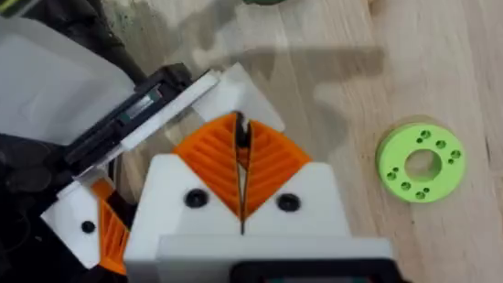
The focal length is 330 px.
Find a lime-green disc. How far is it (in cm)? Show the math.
Position in the image: (414, 136)
Edges: (421, 123), (421, 201)
Span in pixels = 201 - 123 = 78 px
Actual span ≈ 8.9 cm
Distance = focal length * actual span / span in pixels = 330 * 8.9 / 78 = 37.7 cm
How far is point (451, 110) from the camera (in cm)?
36.5
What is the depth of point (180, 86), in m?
0.21
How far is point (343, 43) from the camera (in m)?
0.37
